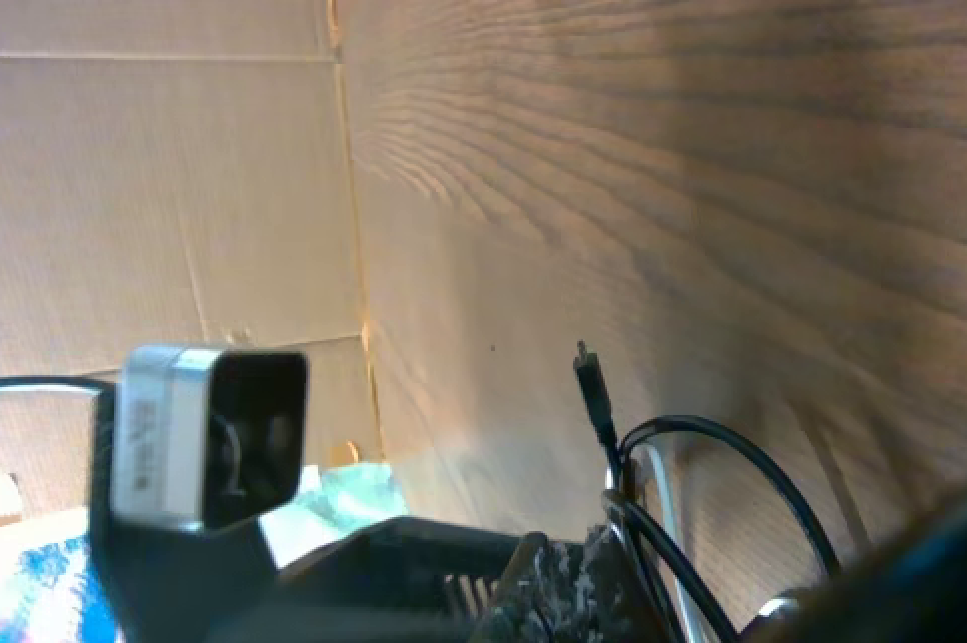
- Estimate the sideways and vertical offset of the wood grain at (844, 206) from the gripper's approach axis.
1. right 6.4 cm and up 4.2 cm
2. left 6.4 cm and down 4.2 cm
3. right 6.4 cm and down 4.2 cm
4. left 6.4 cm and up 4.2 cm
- 1
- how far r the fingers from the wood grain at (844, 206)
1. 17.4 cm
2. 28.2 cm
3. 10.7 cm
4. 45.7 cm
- 3
